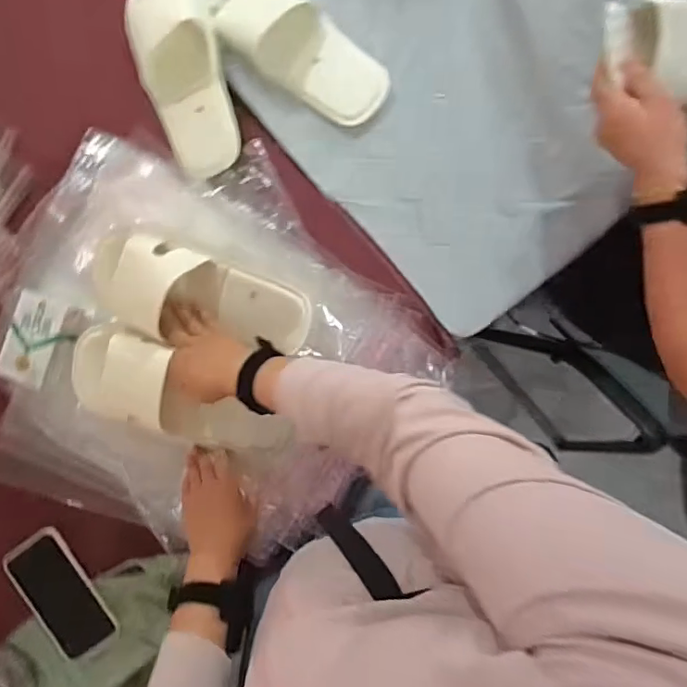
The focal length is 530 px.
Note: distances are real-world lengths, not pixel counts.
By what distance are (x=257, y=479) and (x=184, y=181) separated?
37.7 cm

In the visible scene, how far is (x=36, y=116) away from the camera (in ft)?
2.555

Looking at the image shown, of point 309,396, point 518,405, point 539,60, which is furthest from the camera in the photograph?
point 518,405

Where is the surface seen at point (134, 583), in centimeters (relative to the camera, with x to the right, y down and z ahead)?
(-27.3, 31.3, 66.3)

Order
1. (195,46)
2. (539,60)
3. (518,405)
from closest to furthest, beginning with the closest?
(195,46) → (539,60) → (518,405)

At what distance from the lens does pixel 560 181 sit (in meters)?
0.673

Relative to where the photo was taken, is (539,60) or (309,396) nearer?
(309,396)

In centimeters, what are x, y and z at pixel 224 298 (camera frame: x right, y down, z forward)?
(-14.0, -5.2, 60.3)

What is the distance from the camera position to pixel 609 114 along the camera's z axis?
1.857 ft

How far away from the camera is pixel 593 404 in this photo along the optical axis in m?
1.211

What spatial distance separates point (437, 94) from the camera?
669 mm

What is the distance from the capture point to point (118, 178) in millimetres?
611

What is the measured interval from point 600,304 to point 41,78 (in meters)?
0.931

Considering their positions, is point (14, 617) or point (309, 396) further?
point (14, 617)

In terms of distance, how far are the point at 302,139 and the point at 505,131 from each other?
9.77 inches

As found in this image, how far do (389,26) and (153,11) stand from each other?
0.292 meters

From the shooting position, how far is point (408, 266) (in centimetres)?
70.1

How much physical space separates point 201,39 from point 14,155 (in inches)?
11.09

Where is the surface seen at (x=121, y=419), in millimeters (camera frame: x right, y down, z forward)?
(-269, 93, 611)

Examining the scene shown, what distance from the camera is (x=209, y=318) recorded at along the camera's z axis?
0.598m

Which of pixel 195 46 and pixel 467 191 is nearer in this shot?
pixel 195 46

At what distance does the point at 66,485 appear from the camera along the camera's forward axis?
623 millimetres

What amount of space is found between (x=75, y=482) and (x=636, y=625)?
615 millimetres
